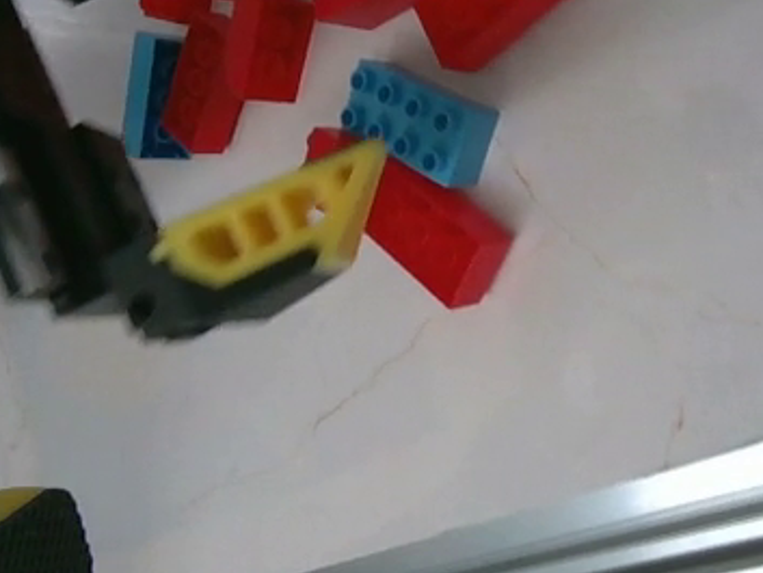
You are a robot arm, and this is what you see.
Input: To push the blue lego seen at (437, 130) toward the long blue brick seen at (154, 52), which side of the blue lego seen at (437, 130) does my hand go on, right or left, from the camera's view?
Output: Right.
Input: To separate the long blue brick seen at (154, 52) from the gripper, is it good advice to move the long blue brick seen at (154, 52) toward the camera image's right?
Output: No.
